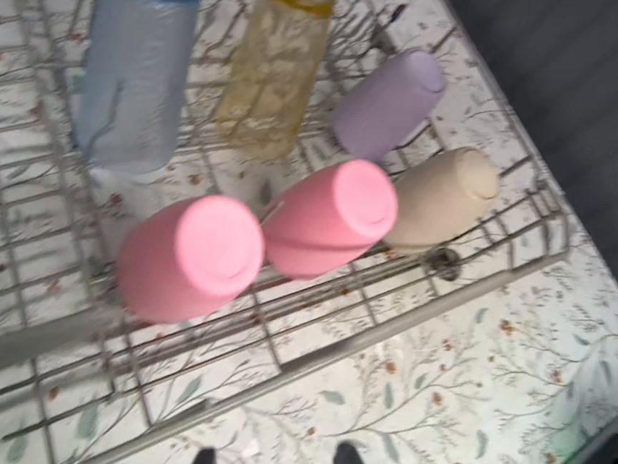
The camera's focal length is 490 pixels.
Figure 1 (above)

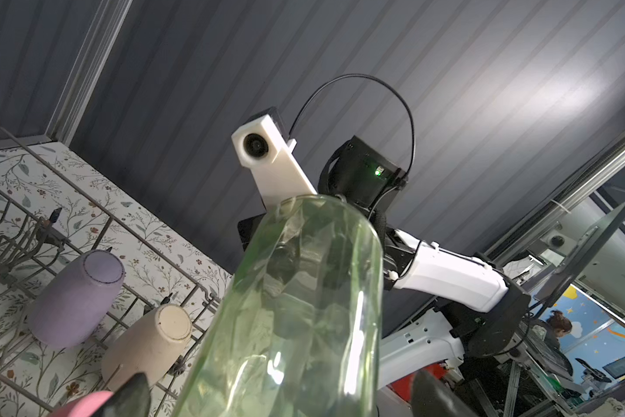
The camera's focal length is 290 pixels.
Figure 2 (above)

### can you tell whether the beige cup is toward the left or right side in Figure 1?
Right.

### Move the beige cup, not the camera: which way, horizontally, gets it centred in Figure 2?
Right.

